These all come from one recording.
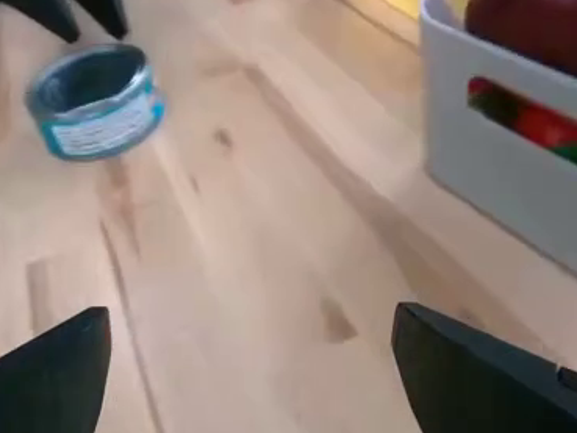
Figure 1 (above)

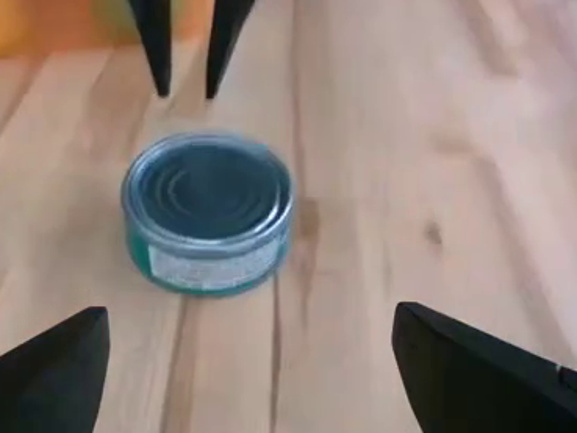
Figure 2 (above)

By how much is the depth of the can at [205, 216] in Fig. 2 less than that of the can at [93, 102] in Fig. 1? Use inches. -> 2.8 in
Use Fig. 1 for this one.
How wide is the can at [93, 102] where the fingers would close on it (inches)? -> 3.0 in
